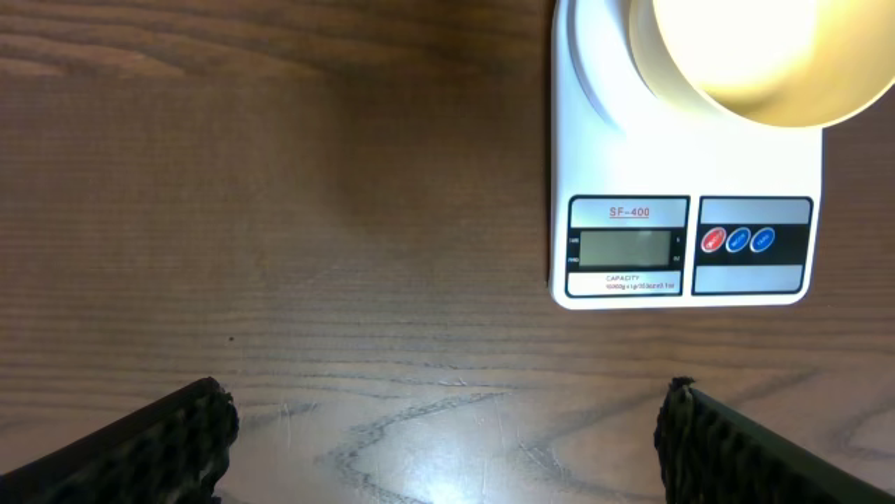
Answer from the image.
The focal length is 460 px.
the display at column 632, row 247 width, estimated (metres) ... 0.019
